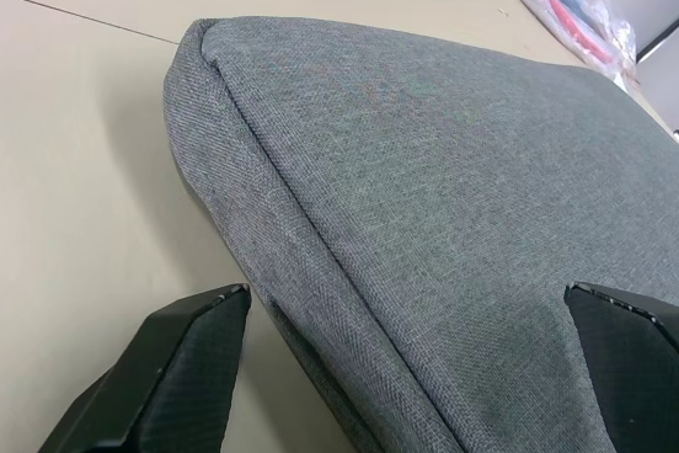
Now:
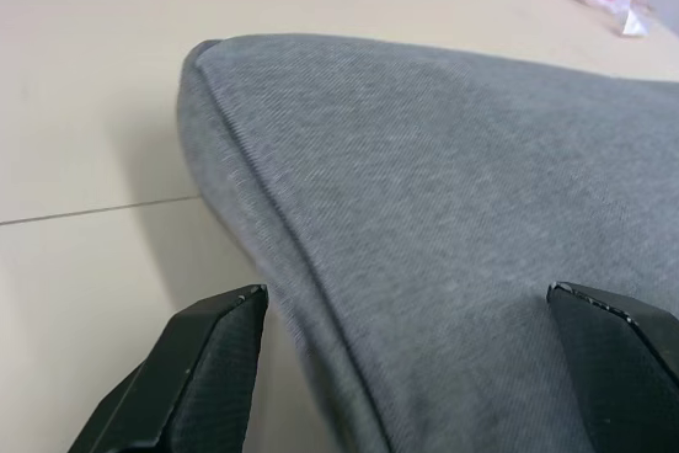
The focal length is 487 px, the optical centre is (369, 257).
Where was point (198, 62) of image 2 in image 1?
moved
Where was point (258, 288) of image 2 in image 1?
on the gripper
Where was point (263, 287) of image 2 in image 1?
on the gripper
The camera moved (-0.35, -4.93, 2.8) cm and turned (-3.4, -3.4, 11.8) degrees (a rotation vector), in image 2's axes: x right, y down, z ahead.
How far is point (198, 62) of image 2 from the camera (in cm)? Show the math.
In image 1: it moved, so can't triangulate
Estimated depth ≈ 11.1 cm
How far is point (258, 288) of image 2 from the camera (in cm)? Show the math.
In image 1: it moves with the camera, so can't triangulate
Estimated depth ≈ 10.1 cm
